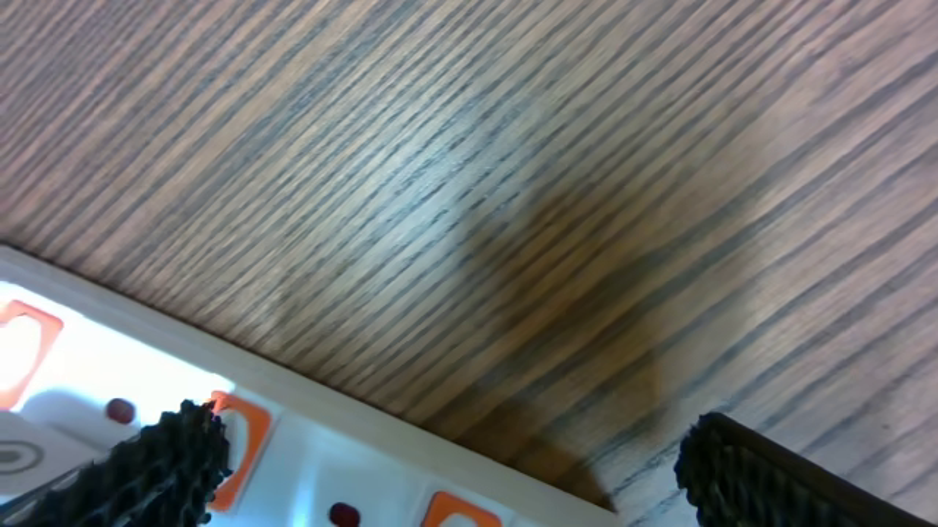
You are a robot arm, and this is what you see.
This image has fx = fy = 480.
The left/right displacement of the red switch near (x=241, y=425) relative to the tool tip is 48 millimeters to the left.
